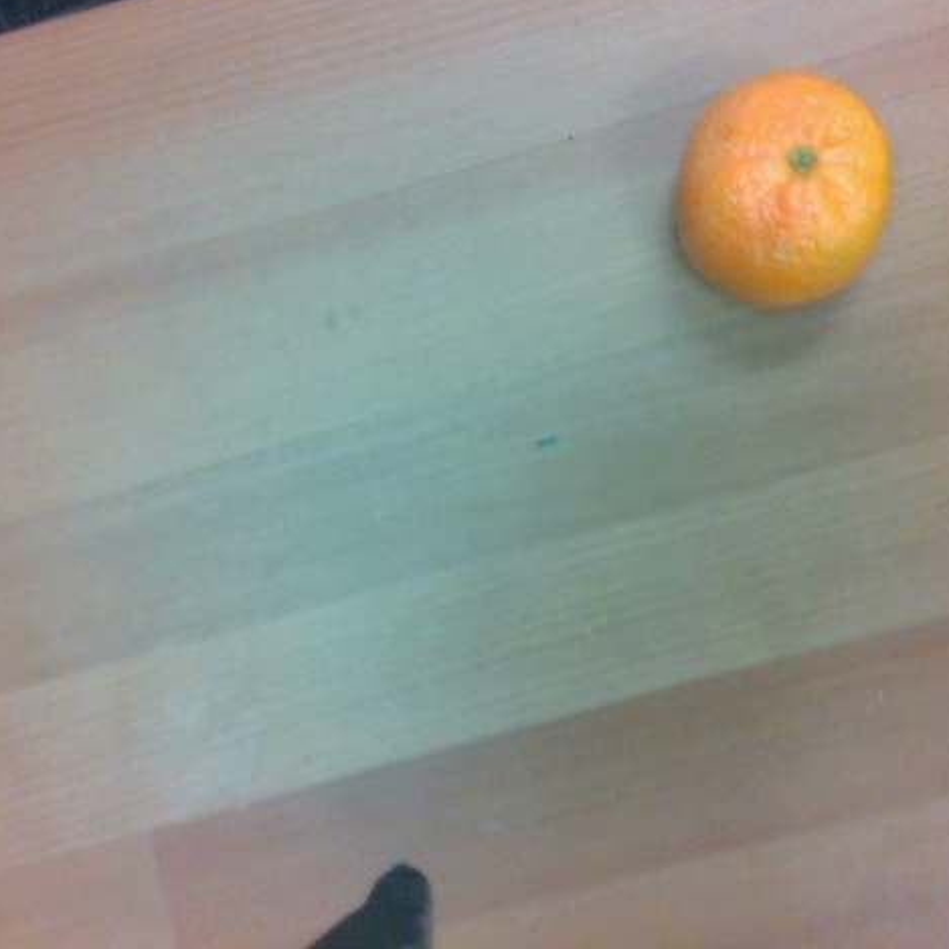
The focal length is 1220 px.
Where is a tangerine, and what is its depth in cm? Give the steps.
Position in the image: (784, 191)
Endpoints: (754, 304), (819, 75)
Apparent span = sqrt((819 - 754)^2 + (304 - 75)^2) = 238 px
True span: about 5.5 cm
Depth = focal length * true span / apparent span = 1220 * 5.5 / 238 = 28.2 cm
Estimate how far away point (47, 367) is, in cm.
33.4
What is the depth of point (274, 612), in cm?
32.8
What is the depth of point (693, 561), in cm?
32.5
